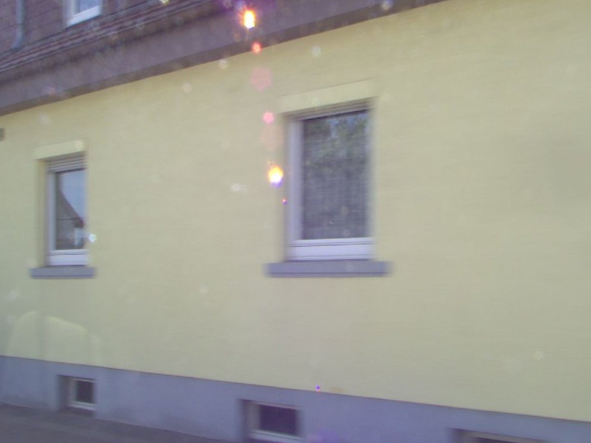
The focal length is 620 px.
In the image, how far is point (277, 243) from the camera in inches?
214

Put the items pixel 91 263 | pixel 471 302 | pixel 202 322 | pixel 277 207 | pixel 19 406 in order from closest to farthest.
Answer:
1. pixel 471 302
2. pixel 277 207
3. pixel 202 322
4. pixel 91 263
5. pixel 19 406

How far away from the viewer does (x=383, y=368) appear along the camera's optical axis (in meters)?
4.79

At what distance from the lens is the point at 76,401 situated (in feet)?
23.4

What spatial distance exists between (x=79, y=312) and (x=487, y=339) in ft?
14.9

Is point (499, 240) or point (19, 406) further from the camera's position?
point (19, 406)

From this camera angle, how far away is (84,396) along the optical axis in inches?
279

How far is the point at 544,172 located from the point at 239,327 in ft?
9.38

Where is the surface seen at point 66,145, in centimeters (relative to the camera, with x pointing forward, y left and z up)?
(714, 260, 81)

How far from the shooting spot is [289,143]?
18.2 ft

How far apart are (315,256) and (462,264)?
52.7 inches

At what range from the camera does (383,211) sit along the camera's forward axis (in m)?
4.92

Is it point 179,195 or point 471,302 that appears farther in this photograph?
point 179,195

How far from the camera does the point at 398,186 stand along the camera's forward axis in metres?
4.86

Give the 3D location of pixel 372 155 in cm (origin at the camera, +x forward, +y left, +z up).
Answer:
(514, -63, 51)

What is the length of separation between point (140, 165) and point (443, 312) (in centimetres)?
349

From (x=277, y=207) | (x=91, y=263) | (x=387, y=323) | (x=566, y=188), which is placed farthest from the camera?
(x=91, y=263)

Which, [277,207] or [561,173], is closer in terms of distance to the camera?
[561,173]

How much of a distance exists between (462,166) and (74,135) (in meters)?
4.51

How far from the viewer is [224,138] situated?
5.85 m

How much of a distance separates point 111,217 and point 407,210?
3393 millimetres

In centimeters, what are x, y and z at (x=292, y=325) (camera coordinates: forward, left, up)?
(530, 3, -87)

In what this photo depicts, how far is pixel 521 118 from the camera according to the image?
4.40 metres
